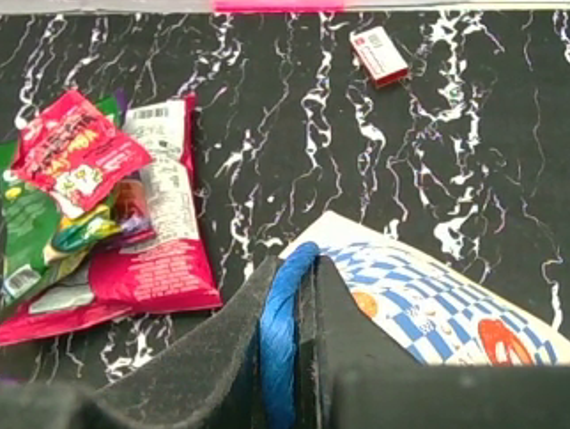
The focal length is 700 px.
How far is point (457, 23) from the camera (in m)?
0.76
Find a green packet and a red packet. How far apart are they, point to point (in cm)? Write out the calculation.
Green packet: pixel (48, 245), depth ≈ 56.0 cm
Red packet: pixel (75, 155), depth ≈ 58.3 cm
Offset in the image plane ≈ 7.5 cm
Depth offset = 58.3 − 56.0 = 2.3 cm
Total distance = √(offset in the image plane² + depth offset²) = √(7.5² + 2.3²) = 7.8 cm
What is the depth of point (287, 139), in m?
0.70
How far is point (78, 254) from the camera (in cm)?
57.6
